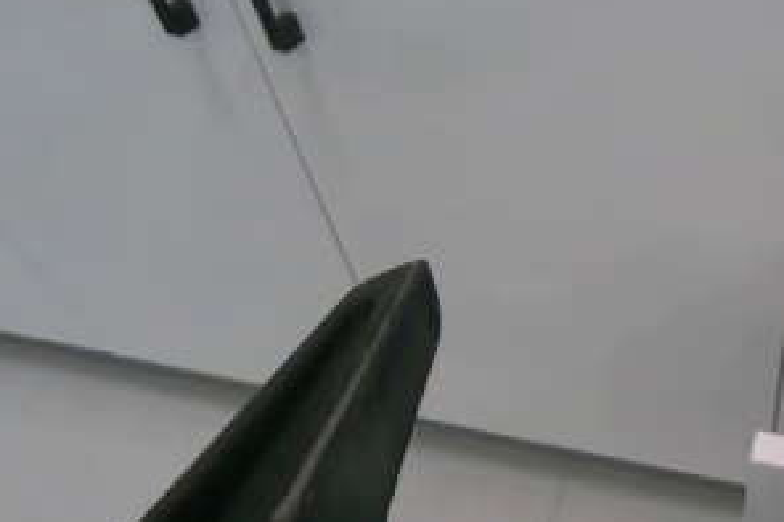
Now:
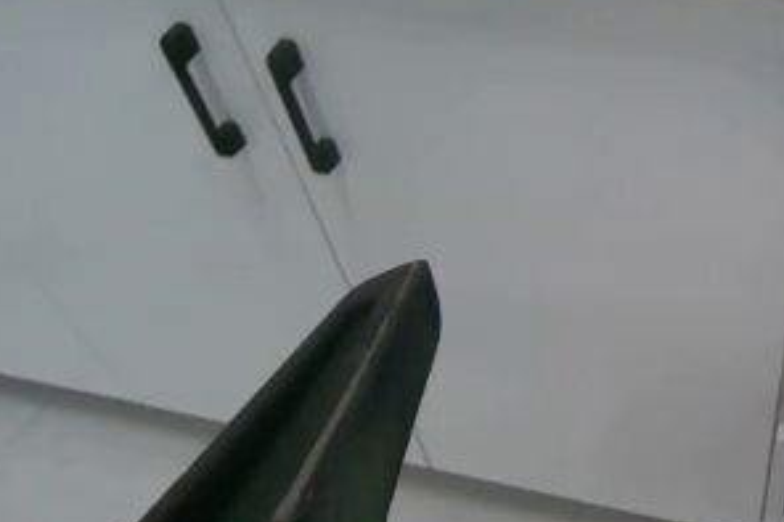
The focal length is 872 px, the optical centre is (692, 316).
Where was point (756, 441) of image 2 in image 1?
[763, 371]
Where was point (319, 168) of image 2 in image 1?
[280, 47]
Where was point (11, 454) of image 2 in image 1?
out of view
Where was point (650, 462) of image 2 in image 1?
[648, 402]
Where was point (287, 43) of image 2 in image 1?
out of view
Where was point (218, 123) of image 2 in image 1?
out of view
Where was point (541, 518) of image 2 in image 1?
[533, 477]
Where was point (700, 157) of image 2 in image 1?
[701, 13]
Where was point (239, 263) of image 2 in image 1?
[201, 176]
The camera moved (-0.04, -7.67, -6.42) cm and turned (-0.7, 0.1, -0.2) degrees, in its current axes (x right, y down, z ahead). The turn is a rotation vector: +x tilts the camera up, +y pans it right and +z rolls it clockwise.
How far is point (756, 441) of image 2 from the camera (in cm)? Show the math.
Match in image 1: (763, 371)
Lens distortion: small
Without the rotation = (763, 371) rotated by (0.7, -0.1, 0.2) degrees = (761, 361)
Parallax in y = 361 - 441 = -80 px
Pixels from centre = 361 - 316 = 45 px
Depth = (focal length * move down - pixels from centre * move ahead) / parallax = (872 * (-7.67) - 45 * (-6.42)) / (-80) = (-6688.24 - (-288.9)) / (-80) = -6399.34 / (-80) = 80.0 cm
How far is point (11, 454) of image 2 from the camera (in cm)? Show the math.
Match in image 1: out of view, so can't triangulate
Depth: about 113.6 cm
